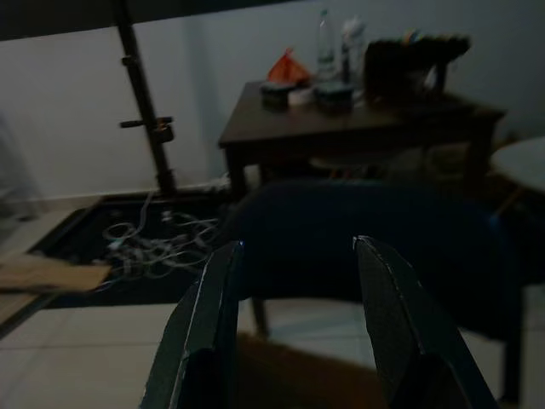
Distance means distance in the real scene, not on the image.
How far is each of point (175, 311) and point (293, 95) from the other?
110.4 centimetres

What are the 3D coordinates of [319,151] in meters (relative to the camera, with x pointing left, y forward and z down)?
(-0.117, 0.851, -0.120)

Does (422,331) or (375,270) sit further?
(375,270)

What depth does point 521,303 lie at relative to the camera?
1.329ft

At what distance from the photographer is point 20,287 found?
35.5cm

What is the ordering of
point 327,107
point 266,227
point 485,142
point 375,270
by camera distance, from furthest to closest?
point 327,107 → point 485,142 → point 266,227 → point 375,270

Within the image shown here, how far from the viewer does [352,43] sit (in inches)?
41.16

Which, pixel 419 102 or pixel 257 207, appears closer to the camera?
pixel 257 207

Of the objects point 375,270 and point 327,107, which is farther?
point 327,107

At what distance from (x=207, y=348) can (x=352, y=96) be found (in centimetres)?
110.2

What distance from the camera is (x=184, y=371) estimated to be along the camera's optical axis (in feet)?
0.21

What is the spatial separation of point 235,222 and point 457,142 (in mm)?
618

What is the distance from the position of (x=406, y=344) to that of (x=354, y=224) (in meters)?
0.41

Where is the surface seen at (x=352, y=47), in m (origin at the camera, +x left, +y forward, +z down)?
(-0.240, 1.040, -0.458)

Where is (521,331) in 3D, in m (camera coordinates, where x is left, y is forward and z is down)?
(-0.291, 0.406, 0.152)

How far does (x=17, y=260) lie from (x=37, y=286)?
0.299 ft

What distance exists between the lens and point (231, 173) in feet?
2.87

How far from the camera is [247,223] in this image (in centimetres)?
51.3

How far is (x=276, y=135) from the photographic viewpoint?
84.4cm

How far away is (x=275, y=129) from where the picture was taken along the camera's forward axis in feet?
2.89

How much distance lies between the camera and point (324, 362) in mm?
412

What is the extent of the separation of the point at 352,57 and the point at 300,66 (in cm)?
41.8

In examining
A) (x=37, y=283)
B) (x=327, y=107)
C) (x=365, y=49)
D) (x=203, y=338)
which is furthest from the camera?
(x=365, y=49)
